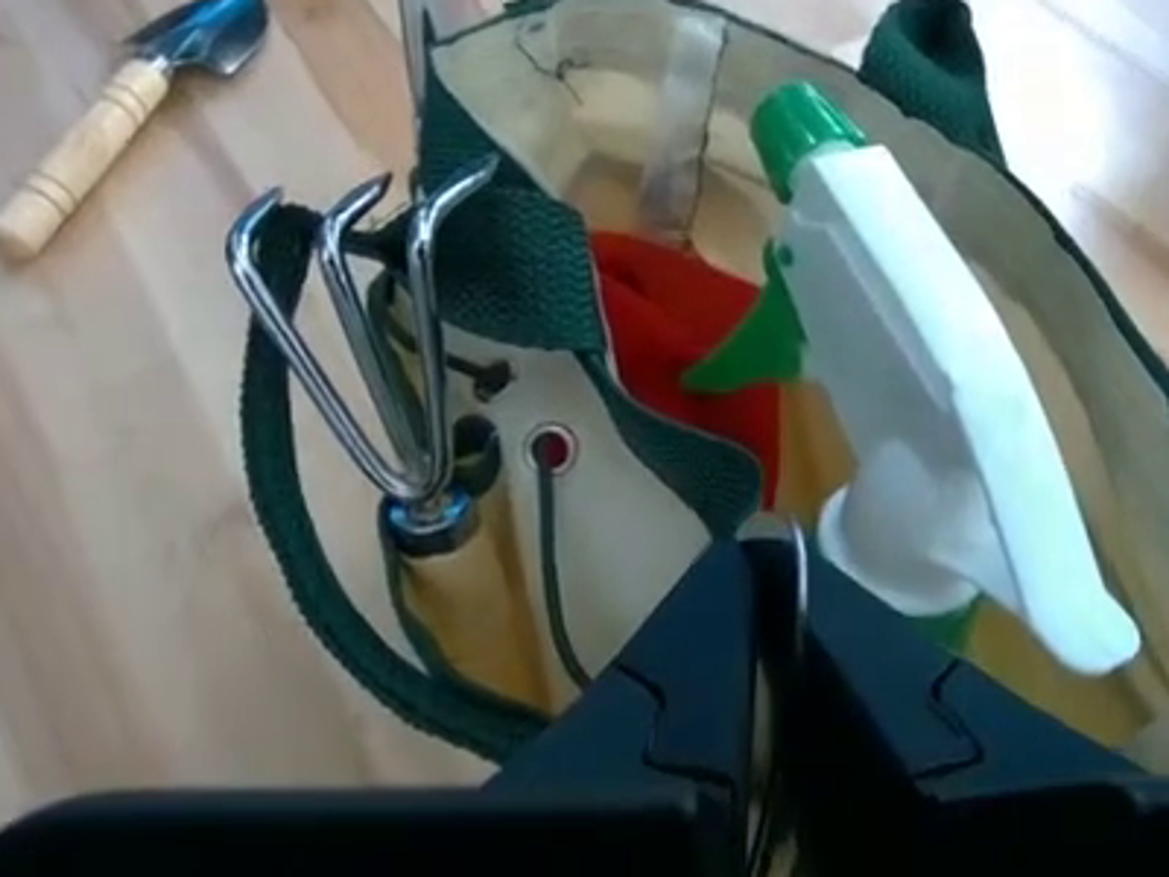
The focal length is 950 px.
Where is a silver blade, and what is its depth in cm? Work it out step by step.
Position in the image: (206, 36)
Edge pixels: (152, 57), (266, 19)
Span in the image = sqrt((266 - 152)^2 + (57 - 19)^2) = 120 px
Actual span: about 5.0 cm
Distance from the camera = focal length * actual span / span in the image = 950 * 5.0 / 120 = 39.6 cm
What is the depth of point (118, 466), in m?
0.280
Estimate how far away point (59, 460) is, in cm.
27.9
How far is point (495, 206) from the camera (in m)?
0.158
